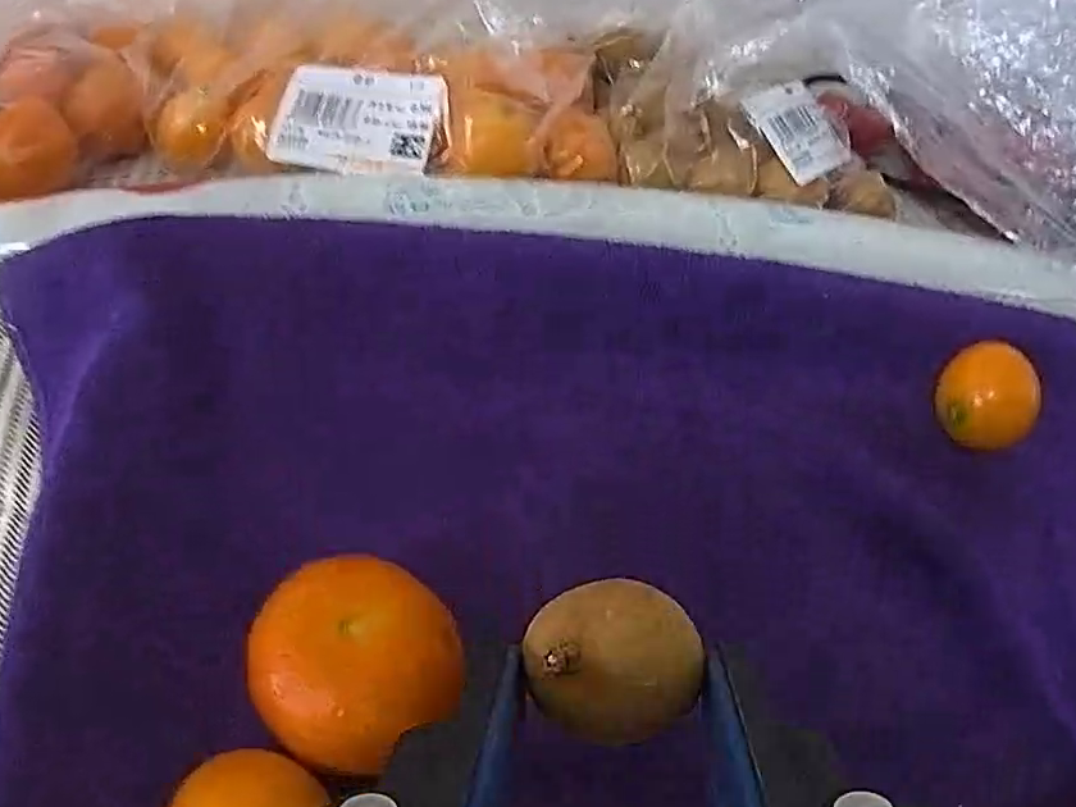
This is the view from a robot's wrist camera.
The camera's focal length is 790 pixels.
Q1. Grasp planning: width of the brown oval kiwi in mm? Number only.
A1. 25

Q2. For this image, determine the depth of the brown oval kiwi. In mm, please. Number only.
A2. 106

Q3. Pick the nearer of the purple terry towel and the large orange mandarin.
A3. large orange mandarin

